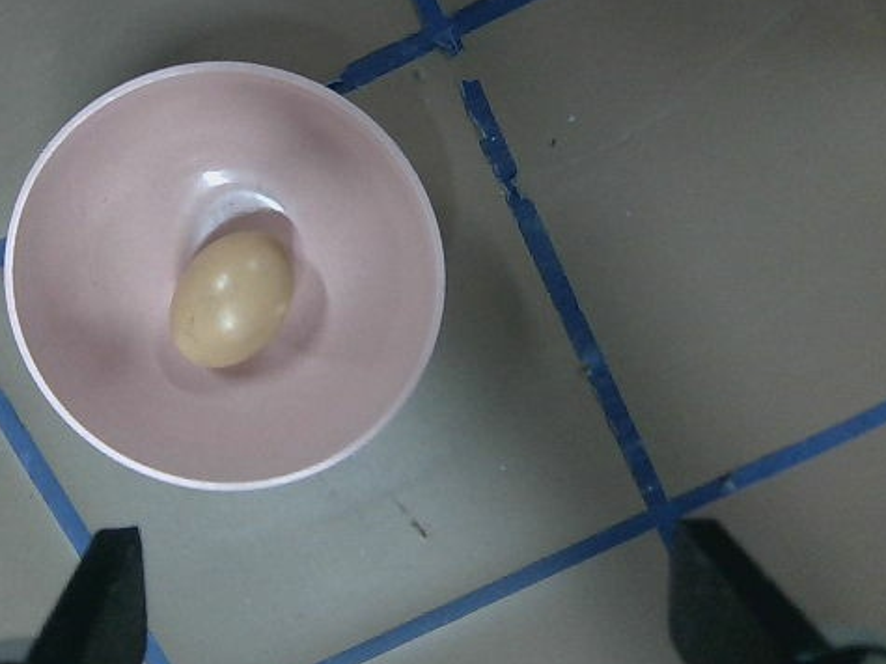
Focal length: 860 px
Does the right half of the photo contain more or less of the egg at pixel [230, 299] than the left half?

less

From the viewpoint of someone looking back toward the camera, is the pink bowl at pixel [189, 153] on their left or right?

right

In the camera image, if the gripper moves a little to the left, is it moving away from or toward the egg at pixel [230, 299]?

toward

